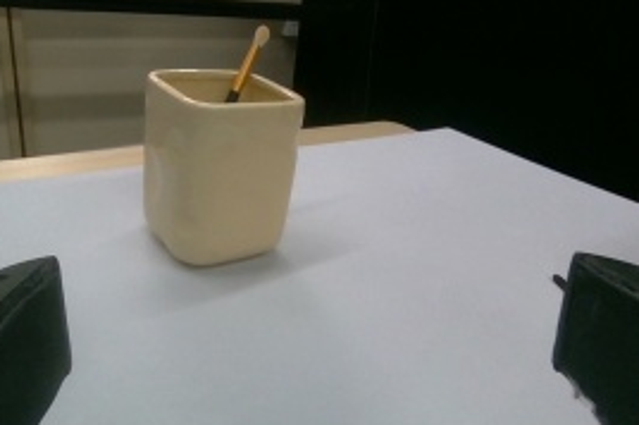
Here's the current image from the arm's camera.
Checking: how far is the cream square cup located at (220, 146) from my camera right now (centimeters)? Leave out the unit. 28.9
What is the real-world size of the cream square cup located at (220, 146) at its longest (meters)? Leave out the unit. 0.137
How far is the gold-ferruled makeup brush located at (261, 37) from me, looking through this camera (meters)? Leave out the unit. 0.353
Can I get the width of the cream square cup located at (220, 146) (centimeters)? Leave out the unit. 9.5
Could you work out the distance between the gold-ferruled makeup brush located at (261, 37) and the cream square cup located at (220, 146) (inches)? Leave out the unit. 4.4
